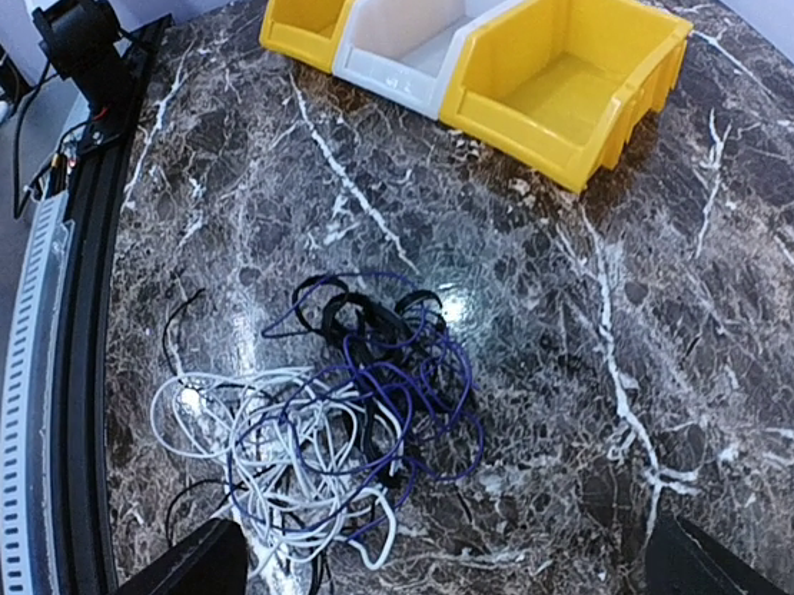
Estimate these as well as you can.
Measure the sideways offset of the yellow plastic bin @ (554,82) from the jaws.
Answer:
9.3 centimetres right.
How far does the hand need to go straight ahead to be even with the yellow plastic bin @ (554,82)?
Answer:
Approximately 37.1 centimetres.
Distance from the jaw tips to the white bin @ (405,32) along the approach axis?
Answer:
Approximately 41.2 centimetres.
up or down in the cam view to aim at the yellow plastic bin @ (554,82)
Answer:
Up.
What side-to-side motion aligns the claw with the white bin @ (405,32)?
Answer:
3.8 centimetres left.
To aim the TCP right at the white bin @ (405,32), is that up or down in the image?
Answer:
Up.
